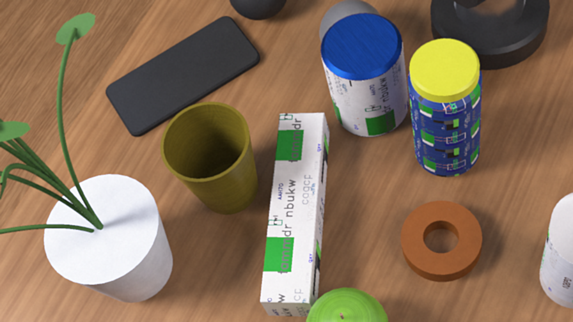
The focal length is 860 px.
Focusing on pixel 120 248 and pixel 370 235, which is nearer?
pixel 120 248

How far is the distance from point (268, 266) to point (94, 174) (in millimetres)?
236

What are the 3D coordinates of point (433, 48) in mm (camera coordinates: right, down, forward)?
(121, -93, 711)

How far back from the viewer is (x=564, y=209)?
64.4 cm

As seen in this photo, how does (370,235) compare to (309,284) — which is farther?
(370,235)

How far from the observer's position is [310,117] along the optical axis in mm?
828

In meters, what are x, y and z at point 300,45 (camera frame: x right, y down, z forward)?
(0.015, -0.123, 0.920)

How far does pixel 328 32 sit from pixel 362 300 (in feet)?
0.806

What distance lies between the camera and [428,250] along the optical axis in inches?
30.13

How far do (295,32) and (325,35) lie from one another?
0.148m

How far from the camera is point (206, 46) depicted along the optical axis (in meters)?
0.932

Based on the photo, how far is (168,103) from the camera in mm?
905

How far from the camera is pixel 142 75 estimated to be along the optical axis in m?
0.929

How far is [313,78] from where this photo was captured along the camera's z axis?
898 mm

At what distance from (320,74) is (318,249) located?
0.670ft

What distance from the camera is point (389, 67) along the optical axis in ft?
2.490

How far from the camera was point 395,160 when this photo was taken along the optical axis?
2.739 ft

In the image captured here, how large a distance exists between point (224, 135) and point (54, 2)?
128.4 centimetres

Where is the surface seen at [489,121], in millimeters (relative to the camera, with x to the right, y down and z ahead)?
(197, -38, 837)

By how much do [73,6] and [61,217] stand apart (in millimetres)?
1287
